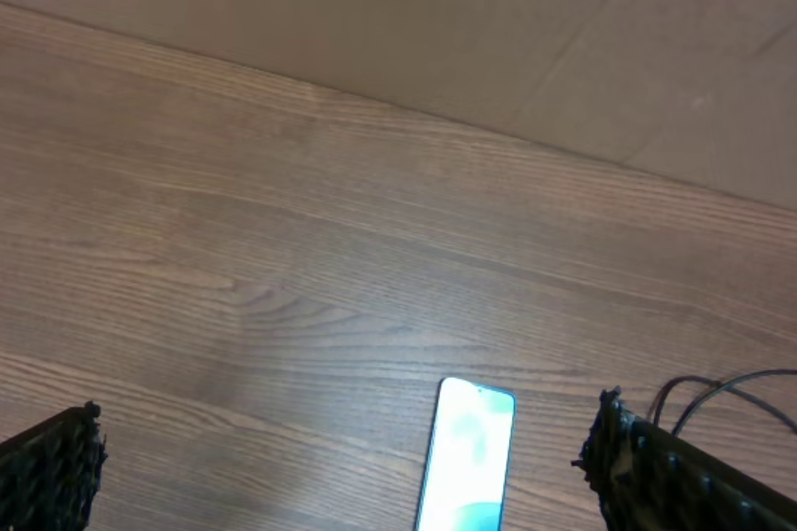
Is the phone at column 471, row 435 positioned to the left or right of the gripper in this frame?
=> Right.
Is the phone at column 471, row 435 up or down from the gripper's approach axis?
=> Down.
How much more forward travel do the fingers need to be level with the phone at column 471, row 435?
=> 10.6 in.
